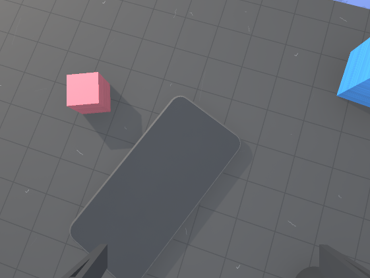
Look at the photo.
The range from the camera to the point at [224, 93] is twenty-one centimetres.
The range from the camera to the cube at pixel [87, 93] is nineteen centimetres.
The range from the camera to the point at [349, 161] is twenty centimetres.
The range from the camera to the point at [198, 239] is nineteen centimetres.
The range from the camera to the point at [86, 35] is twenty-three centimetres.
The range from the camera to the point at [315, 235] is nineteen centimetres.
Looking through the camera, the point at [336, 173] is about twenty centimetres away.
